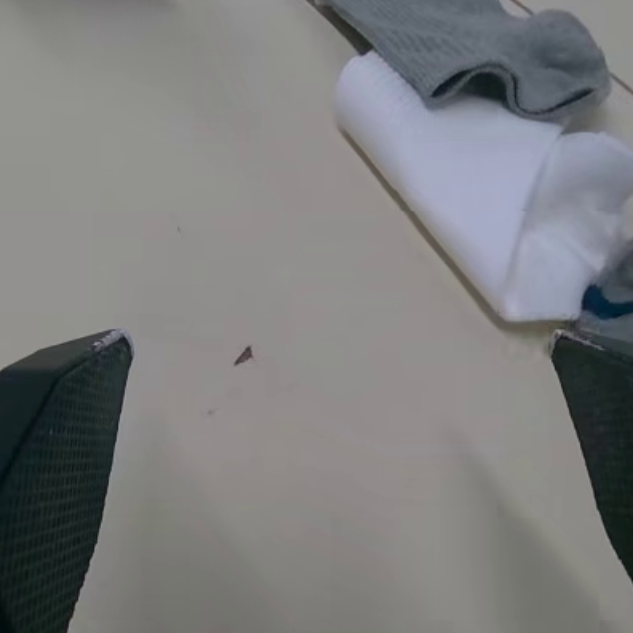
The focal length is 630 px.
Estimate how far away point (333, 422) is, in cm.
15.8
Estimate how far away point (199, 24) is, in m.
0.251
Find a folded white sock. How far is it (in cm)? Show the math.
Pixel: (483, 200)
Edge pixels: (337, 122), (611, 253)
Apparent size = √((611 − 337)² + (253 − 122)²) = 304 px
True size ≈ 10.2 cm
Depth = focal length × true size ÷ apparent size = 630 × 10.2 ÷ 304 = 21.1 cm
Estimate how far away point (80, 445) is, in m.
0.081
